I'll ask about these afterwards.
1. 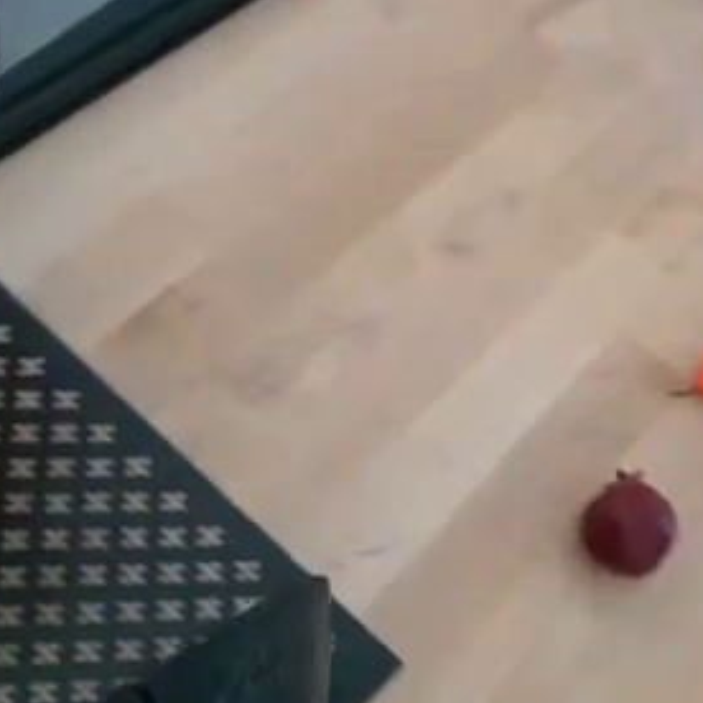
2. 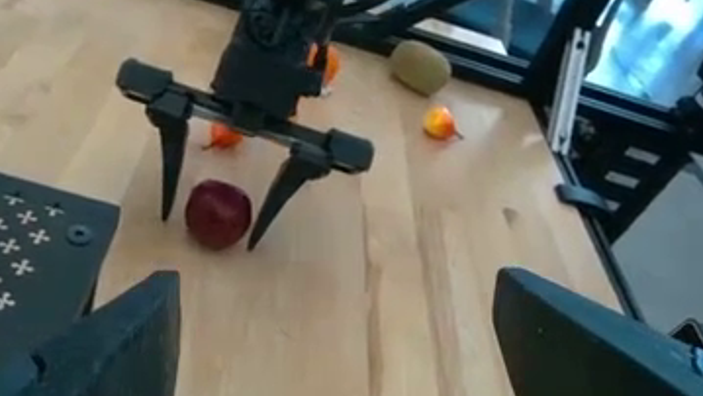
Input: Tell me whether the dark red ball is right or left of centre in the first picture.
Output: right
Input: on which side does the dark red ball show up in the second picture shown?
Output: left
